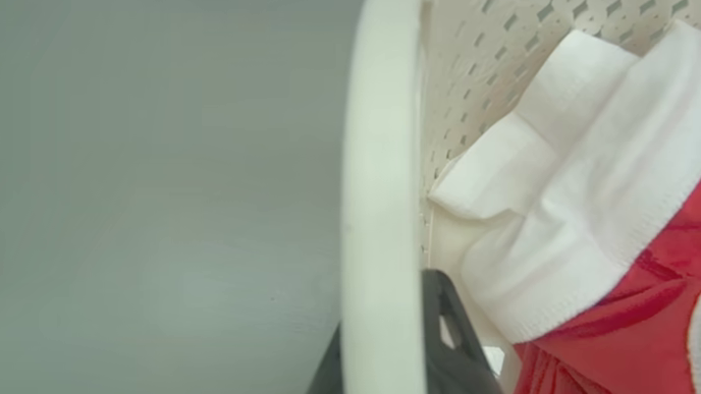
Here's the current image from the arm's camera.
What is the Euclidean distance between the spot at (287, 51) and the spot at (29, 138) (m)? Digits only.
0.192
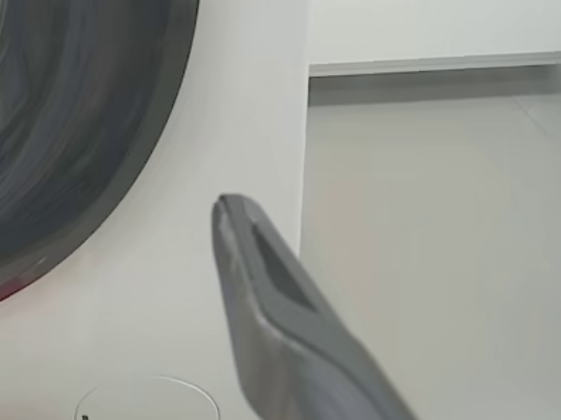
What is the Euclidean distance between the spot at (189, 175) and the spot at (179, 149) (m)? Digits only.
0.019
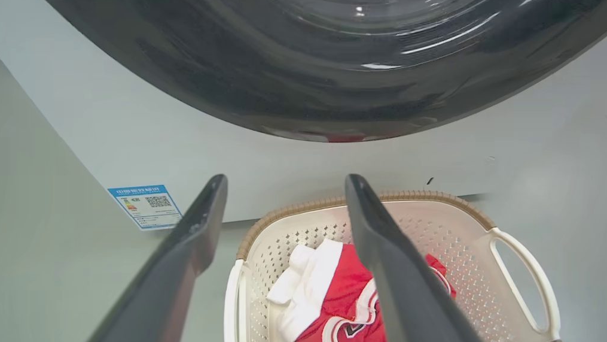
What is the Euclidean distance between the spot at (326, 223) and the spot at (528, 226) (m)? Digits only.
0.439
